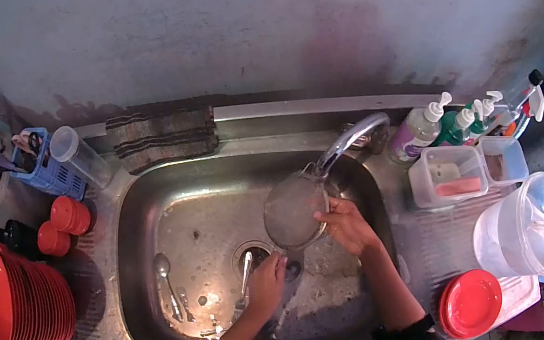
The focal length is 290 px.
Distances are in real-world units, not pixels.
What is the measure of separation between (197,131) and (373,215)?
40.9 cm

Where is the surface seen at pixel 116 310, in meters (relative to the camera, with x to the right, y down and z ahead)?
(-0.315, 0.278, 0.455)

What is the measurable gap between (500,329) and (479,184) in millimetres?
1095

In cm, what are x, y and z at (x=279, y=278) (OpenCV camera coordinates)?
(0.9, 18.9, 47.8)

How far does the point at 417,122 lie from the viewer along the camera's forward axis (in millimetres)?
492

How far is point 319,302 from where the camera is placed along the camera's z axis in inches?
23.74

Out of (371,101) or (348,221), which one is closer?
(348,221)

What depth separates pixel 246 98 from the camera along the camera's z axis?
25.24 inches

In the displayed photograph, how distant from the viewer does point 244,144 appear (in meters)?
0.583

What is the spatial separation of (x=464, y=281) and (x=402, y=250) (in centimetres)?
15.5

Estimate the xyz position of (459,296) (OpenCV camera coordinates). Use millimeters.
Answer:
(365, 262, 441)

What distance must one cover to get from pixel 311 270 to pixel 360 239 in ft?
0.849

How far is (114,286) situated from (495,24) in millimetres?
999

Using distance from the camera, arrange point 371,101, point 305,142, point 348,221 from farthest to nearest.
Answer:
point 305,142 → point 371,101 → point 348,221

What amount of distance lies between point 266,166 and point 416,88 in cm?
43.7

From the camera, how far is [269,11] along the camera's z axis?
1.391 ft

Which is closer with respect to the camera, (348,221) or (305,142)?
(348,221)

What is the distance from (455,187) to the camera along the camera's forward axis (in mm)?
456

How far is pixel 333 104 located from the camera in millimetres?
538

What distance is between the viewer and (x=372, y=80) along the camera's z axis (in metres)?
0.627

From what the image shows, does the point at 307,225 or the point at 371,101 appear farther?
the point at 371,101

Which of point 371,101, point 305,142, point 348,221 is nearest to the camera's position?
point 348,221

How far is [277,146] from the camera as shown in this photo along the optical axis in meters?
0.597
